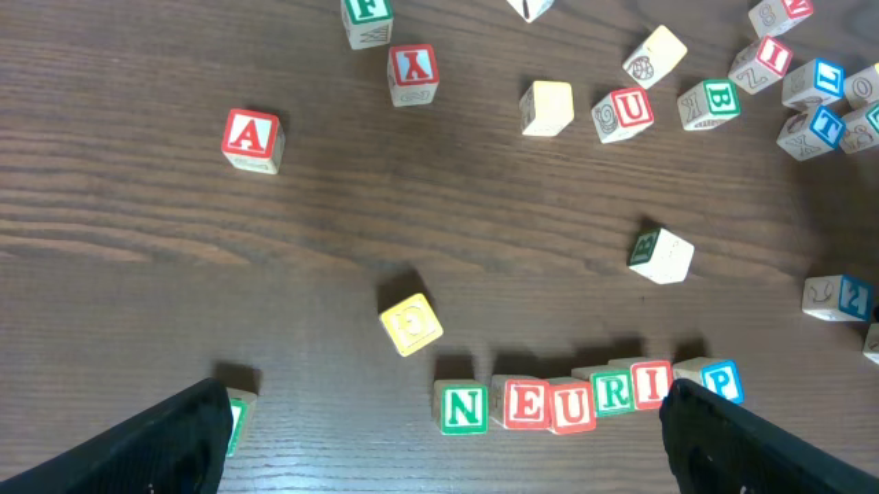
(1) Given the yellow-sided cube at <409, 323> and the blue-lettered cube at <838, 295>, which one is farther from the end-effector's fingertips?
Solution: The blue-lettered cube
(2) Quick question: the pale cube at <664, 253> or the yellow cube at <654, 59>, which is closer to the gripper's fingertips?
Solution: The pale cube
